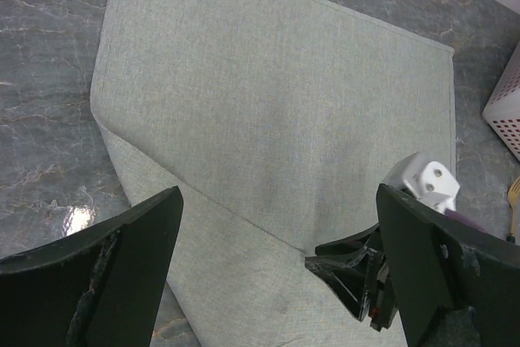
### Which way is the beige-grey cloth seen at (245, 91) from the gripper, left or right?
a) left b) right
a) left

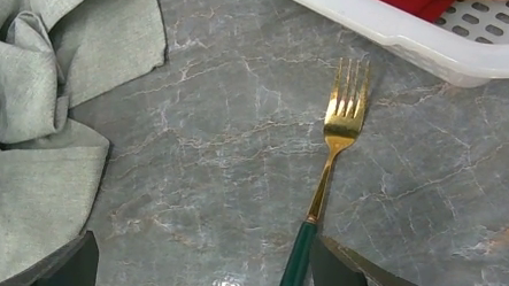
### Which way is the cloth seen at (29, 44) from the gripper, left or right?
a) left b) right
a) left

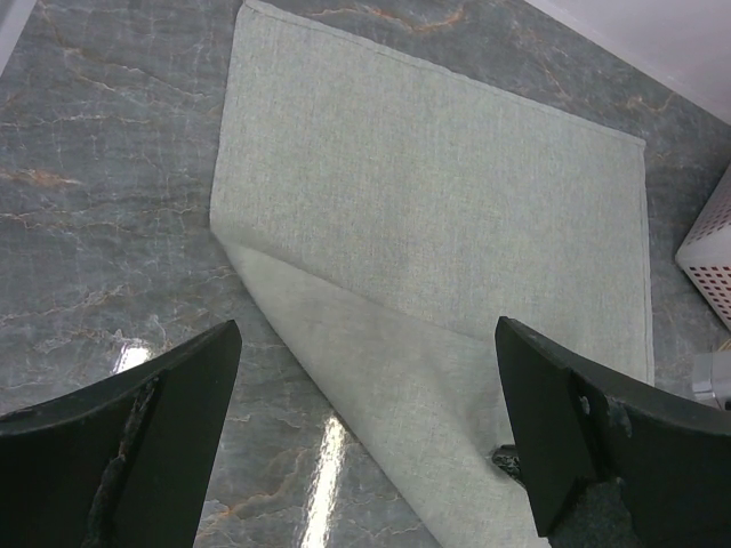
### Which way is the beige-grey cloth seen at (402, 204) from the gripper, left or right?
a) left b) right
b) right

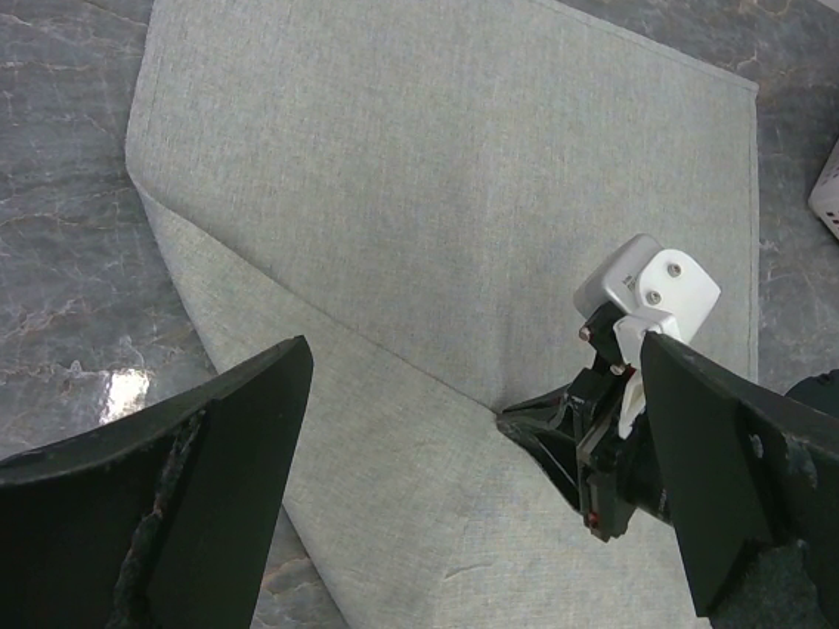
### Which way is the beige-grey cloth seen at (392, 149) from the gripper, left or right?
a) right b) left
b) left

